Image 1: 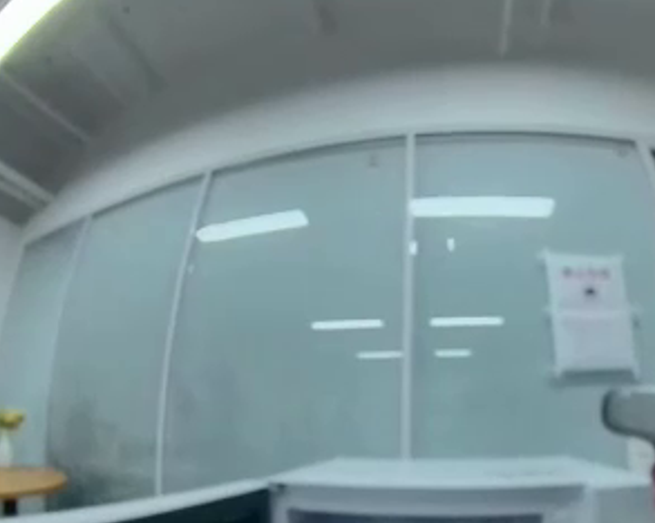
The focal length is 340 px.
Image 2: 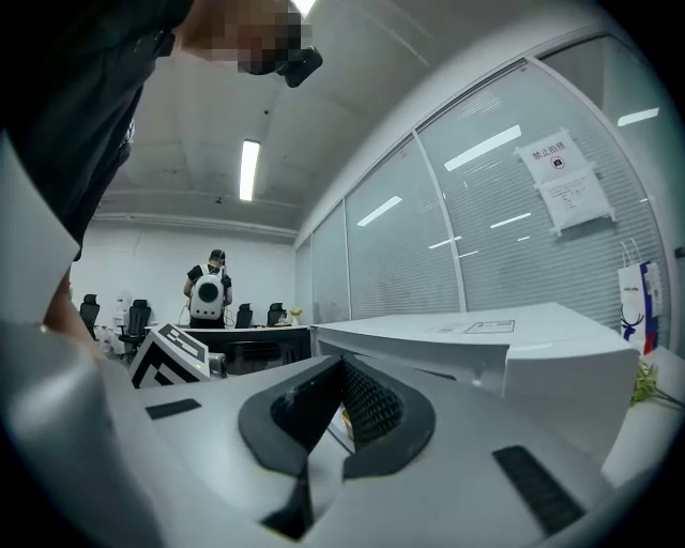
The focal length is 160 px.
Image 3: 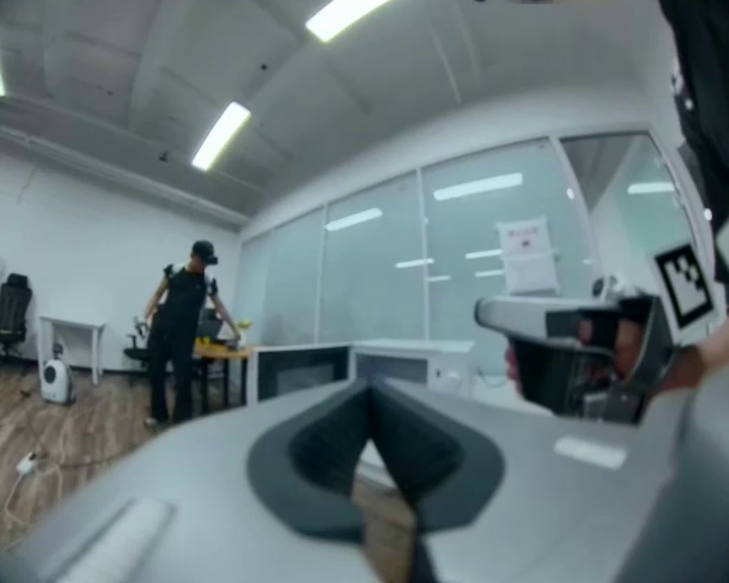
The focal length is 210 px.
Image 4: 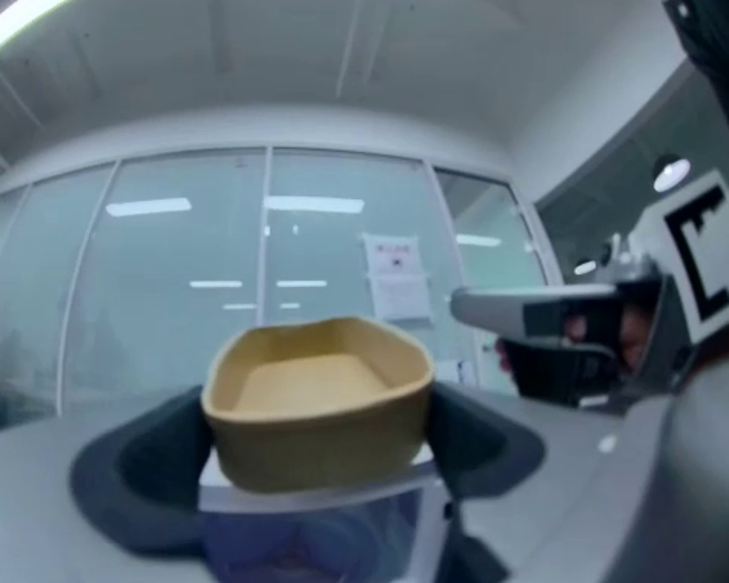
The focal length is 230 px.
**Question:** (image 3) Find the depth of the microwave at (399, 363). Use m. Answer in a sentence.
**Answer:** Looking through the camera, the microwave at (399, 363) is about 0.83 m away.

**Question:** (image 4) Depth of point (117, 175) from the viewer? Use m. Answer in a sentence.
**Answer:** The distance from the camera to point (117, 175) comes out to 0.82 m.

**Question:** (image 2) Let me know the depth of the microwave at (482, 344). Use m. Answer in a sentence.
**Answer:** Seen from the camera, the microwave at (482, 344) lies at a depth of 0.09 m.

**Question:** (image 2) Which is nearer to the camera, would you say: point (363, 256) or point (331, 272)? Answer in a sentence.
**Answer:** Of the two, point (363, 256) and point (331, 272), the one nearest the camera is point (363, 256).

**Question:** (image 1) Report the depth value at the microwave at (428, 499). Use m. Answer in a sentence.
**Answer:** The distance from the camera to the microwave at (428, 499) comes out to 0.26 m.

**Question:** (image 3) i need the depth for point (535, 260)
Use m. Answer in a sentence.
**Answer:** Seen from the camera, point (535, 260) lies at a depth of 1.06 m.

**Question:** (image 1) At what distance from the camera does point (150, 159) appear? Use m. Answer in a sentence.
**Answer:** From the lens, point (150, 159) is about 2.21 m away.

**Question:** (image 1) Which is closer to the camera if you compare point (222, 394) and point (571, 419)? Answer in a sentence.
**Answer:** Of point (571, 419) and point (222, 394), the one nearer the lens is point (571, 419).

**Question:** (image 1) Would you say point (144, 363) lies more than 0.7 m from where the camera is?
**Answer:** yes

